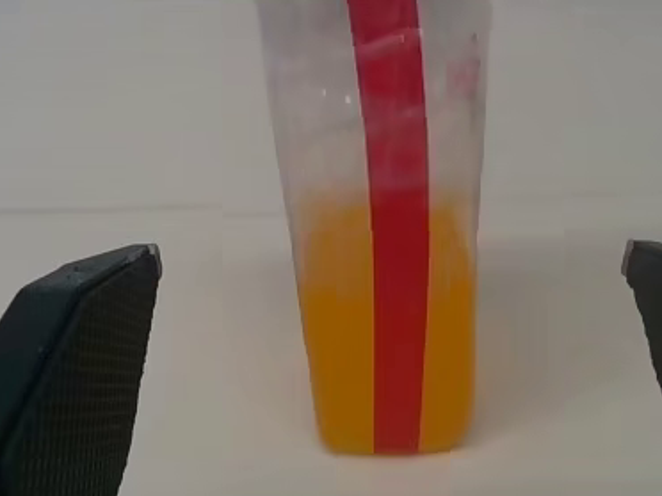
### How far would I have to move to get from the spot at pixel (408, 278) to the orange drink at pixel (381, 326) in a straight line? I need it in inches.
Approximately 0.6 inches

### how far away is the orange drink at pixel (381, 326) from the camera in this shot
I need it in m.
Approximately 0.163 metres

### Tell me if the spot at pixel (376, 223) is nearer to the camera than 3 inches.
Nope

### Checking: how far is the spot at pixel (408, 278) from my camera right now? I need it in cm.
Approximately 15.5 centimetres

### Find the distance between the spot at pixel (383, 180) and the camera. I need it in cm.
Approximately 14.0 centimetres

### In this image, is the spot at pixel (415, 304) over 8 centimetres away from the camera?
Yep

